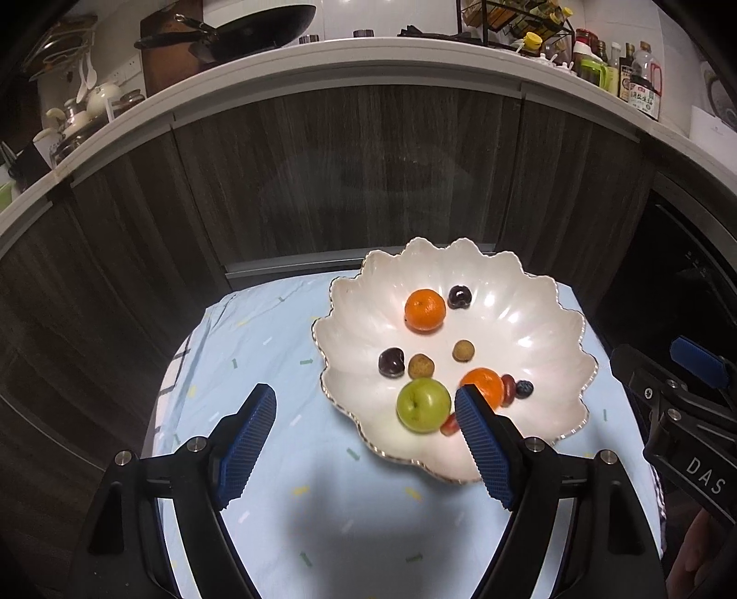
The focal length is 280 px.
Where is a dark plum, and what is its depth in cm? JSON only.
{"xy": [392, 362], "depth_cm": 27.5}
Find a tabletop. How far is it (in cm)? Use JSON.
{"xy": [286, 507], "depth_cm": 20.1}
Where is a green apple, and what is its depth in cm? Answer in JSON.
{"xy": [423, 404], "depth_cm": 22.1}
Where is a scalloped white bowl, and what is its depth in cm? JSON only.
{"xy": [544, 332], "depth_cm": 28.2}
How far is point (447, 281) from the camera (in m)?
0.348
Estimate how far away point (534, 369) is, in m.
0.271
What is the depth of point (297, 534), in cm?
18.3
